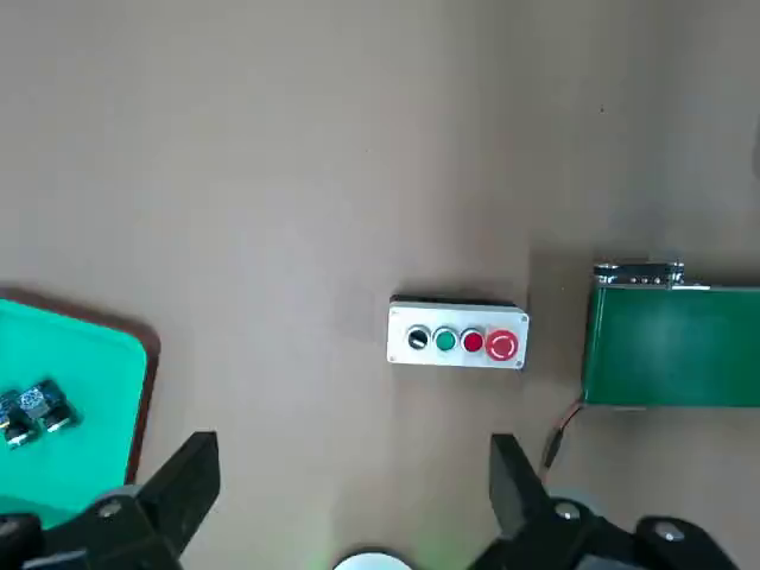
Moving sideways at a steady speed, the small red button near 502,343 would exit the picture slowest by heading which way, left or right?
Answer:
Left
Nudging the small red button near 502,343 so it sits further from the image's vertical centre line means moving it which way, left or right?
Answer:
Right
